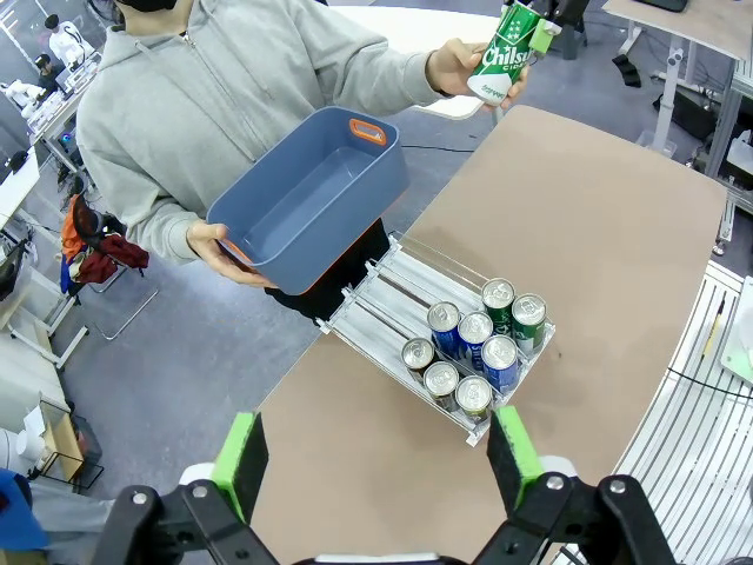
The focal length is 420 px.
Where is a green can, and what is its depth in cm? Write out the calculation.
Position in the image: (530, 306)
Edge pixels: (513, 324), (544, 324)
Span in pixels = 544 - 513 = 31 px
Physical span ≈ 4.6 cm
Distance = focal length * physical span / span in pixels = 420 * 4.6 / 31 = 62.3 cm
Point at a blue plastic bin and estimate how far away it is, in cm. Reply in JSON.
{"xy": [322, 185], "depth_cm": 74.7}
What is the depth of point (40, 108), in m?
2.464
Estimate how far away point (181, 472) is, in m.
1.720
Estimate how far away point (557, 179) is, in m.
0.861
